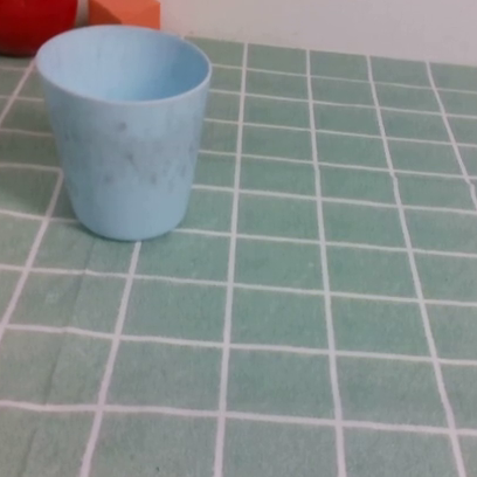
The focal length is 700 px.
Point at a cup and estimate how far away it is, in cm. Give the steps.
Position in the image: (125, 88)
Opposite edges: (96, 232), (130, 27)
Apparent size = sqrt((130 - 96)^2 + (232 - 27)^2) = 208 px
True size: about 10.6 cm
Distance from the camera = focal length * true size / apparent size = 700 * 10.6 / 208 = 35.7 cm
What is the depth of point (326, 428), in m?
0.300
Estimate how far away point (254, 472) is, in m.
0.278
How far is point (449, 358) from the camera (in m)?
0.343
